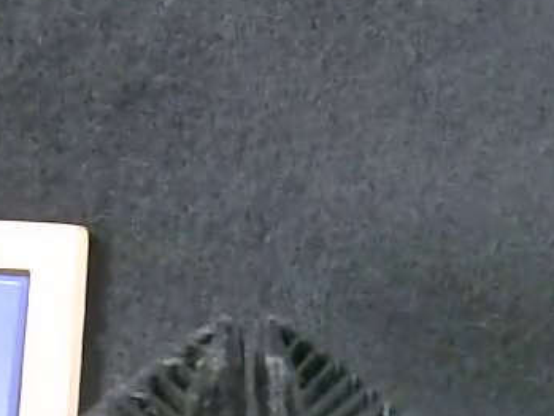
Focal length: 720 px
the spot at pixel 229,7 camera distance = 166 mm.
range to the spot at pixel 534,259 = 158 mm.
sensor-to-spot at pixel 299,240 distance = 161 mm.
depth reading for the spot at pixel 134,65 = 166 mm.
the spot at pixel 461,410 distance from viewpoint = 156 mm.
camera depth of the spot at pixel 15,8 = 168 mm.
